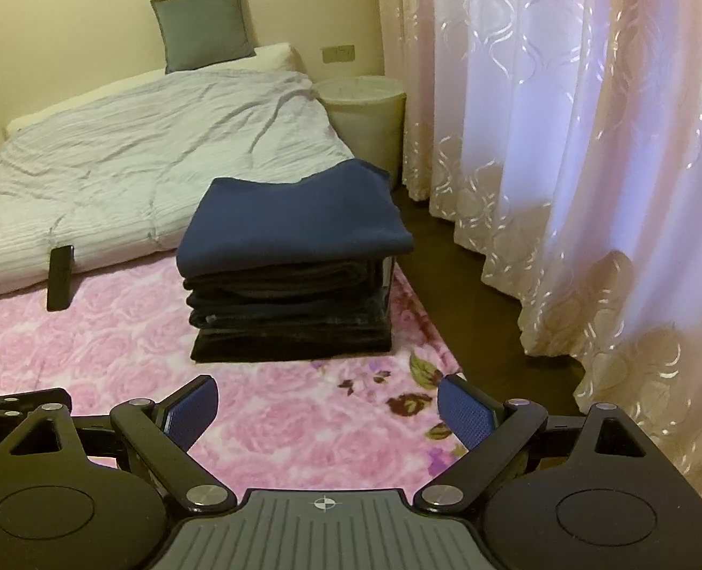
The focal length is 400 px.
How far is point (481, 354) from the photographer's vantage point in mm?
1266

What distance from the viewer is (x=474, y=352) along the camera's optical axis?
127.8 cm

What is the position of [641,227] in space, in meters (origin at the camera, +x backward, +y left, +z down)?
(-0.723, -0.658, -0.126)

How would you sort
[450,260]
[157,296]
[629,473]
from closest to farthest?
[629,473] < [157,296] < [450,260]

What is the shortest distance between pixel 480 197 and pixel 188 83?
3.936ft

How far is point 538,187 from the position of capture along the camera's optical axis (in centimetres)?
109.0

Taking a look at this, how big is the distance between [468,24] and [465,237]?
841 millimetres

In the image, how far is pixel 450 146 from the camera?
4.921ft

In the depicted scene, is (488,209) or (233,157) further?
(488,209)

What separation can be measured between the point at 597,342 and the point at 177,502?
1228 mm

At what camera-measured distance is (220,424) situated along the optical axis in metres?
0.595

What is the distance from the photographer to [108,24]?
51.10 inches

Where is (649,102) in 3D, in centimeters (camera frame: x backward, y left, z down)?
(-55.4, -58.6, -35.0)

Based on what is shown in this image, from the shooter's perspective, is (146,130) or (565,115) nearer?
(565,115)

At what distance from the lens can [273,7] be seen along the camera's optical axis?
1.512m

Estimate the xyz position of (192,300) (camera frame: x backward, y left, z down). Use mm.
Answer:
(-617, 257, 25)

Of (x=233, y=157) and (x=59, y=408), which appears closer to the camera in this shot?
(x=59, y=408)

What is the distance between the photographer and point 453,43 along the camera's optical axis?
119.4 cm

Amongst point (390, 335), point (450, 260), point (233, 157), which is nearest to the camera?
point (390, 335)

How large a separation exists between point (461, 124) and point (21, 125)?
2.000m

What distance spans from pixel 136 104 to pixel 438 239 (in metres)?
1.365

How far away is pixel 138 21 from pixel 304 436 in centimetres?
185.9

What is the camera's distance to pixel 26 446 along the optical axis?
0.059 m
